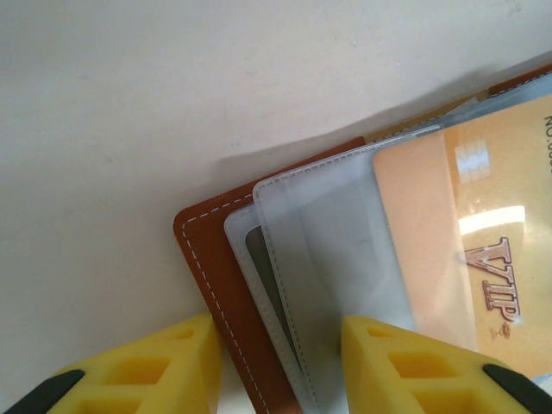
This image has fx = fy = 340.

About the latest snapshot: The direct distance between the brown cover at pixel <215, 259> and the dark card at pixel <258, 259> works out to 1.1 centimeters.
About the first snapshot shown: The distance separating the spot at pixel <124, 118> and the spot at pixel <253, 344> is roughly 6.7 centimeters.
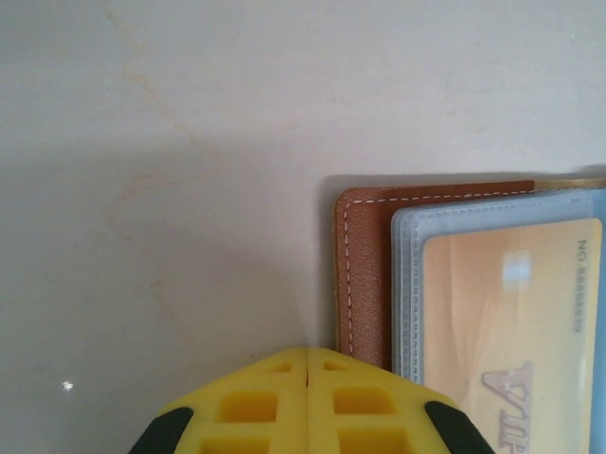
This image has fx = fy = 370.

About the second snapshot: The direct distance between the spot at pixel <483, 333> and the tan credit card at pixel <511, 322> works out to 0.8 centimeters.
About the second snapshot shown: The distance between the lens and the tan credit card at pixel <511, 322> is 9.1 centimeters.
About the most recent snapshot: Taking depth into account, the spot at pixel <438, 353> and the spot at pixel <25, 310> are 8.7 centimeters apart.
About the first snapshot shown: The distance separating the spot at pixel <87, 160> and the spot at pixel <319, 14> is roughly 7.2 centimeters.
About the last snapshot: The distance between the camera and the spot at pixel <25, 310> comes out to 7.2 centimeters.
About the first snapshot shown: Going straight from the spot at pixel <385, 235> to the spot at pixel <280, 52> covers 5.7 centimeters.
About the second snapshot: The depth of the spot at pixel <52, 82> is 6.8 centimeters.
